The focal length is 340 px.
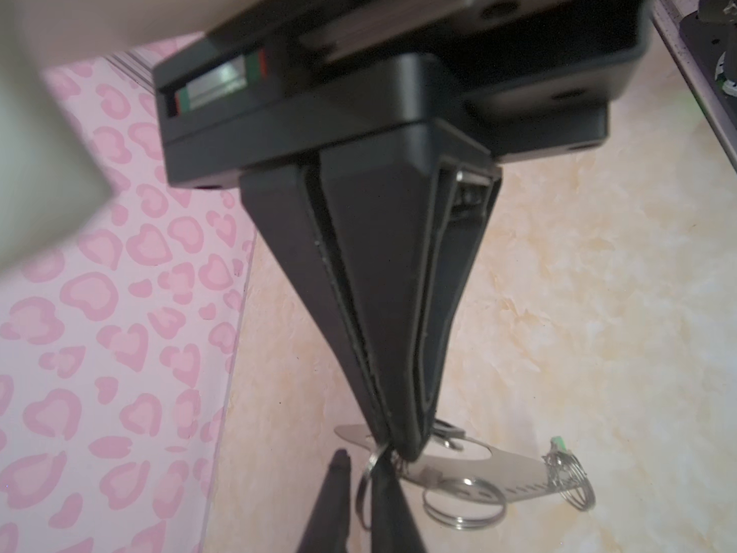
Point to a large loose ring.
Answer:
(463, 500)

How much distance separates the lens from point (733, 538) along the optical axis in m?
0.244

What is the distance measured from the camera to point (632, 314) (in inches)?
12.54

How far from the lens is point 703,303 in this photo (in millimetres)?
294

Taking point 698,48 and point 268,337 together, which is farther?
point 268,337

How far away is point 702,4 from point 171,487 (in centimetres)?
80.9

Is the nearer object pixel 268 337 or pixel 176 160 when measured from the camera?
pixel 176 160

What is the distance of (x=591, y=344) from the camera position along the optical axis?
32.9 cm

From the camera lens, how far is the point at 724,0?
25.3 centimetres

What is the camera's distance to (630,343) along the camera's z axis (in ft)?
1.026

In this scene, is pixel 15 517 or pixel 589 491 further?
pixel 15 517

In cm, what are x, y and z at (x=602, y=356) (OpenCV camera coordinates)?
(21.4, 6.9, 32.0)

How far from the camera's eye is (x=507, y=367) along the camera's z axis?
36.3 cm

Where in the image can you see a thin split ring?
(366, 477)

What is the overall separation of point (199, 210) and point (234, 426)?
15.86 inches

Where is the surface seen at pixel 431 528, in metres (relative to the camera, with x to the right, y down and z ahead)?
(0.063, 0.240, 0.351)

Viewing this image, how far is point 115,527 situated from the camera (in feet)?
1.535

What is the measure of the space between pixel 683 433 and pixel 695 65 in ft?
1.110

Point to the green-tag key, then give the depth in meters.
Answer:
[559,445], 0.311 meters

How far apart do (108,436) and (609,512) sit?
612mm
